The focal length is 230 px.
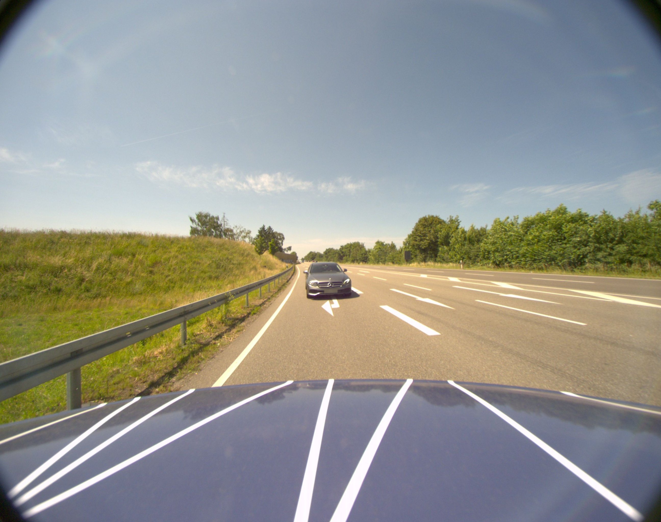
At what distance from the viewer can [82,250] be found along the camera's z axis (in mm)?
22690

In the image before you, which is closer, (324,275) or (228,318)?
(228,318)

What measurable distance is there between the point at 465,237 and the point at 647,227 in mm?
18021

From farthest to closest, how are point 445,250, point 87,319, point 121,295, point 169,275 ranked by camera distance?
point 445,250, point 169,275, point 121,295, point 87,319

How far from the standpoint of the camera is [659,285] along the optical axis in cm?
1097

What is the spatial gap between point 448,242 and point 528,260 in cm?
1440

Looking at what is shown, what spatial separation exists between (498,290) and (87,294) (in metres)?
28.8

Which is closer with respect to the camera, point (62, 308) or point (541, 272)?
point (62, 308)

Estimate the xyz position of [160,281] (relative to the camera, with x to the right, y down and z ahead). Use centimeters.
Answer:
(-1696, 178, 2294)

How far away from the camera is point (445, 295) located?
33.5 ft

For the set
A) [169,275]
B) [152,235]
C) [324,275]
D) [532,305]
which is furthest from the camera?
[152,235]

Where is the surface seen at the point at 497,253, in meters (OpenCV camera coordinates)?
(17.89, -1.09, 25.05)

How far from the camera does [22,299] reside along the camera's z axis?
1700 centimetres

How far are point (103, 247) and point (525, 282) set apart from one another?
3637cm

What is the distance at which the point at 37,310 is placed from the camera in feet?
54.7

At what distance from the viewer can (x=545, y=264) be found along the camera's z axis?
20523 mm

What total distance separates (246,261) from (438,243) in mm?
31349

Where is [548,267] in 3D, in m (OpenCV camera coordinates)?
(20.13, 0.36, 21.59)

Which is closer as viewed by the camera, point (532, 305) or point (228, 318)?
point (228, 318)

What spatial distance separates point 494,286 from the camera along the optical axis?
40.8 ft

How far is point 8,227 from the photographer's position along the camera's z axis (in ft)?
73.0

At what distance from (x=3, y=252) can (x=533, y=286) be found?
39490 millimetres

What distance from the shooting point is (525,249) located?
22308mm
